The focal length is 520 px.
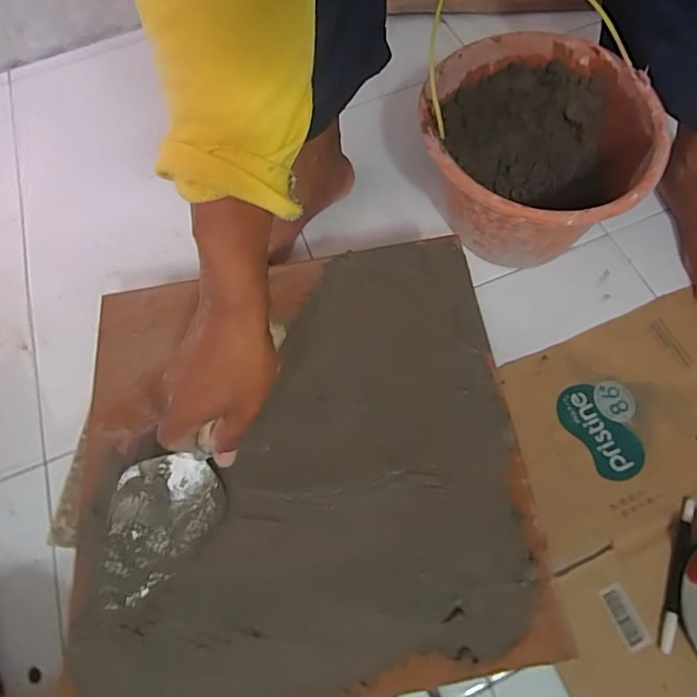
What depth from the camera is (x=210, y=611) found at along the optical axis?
0.462m

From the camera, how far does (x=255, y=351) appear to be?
363 millimetres

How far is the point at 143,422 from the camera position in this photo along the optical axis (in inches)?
20.96

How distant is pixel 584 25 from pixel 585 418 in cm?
69.1

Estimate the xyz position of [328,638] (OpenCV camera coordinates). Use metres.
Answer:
(-0.014, 0.224, 0.440)

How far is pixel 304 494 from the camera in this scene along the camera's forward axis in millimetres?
483

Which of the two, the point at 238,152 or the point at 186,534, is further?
the point at 186,534

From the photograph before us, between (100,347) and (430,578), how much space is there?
39.5cm

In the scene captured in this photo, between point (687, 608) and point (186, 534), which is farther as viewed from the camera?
point (687, 608)

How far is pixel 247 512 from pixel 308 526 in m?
0.056

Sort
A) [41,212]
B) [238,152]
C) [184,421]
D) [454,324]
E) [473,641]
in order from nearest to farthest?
[238,152] → [184,421] → [473,641] → [454,324] → [41,212]

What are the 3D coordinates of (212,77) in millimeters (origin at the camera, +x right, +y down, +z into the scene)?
(-77, -154, 285)

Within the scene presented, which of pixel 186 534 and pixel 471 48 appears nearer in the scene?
pixel 186 534

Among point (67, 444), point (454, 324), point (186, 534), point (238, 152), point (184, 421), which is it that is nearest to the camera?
point (238, 152)

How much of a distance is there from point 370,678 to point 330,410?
0.210 meters

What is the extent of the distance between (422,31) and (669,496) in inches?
33.23

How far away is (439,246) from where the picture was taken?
56.2 centimetres

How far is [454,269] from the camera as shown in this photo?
550 millimetres

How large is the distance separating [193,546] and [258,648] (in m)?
0.096

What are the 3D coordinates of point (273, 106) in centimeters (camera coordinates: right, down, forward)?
(-4.5, -14.7, 30.6)

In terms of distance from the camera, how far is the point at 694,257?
67.0cm

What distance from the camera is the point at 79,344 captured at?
0.765 m

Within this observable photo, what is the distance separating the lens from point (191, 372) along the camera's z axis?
1.220ft
